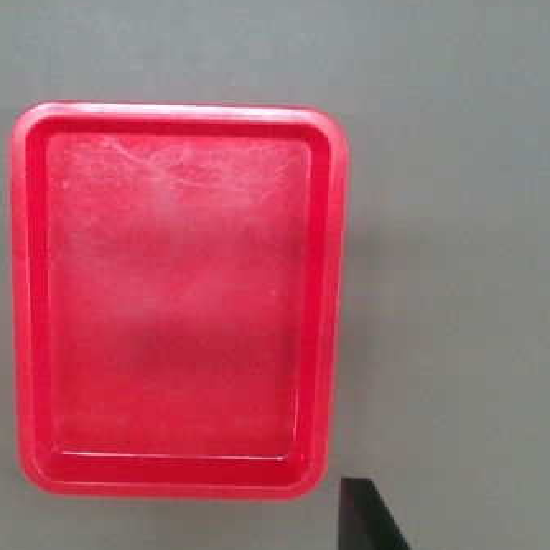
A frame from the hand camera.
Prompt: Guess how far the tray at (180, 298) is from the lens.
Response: ~0.546 m.

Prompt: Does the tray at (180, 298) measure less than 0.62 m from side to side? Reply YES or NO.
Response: YES.

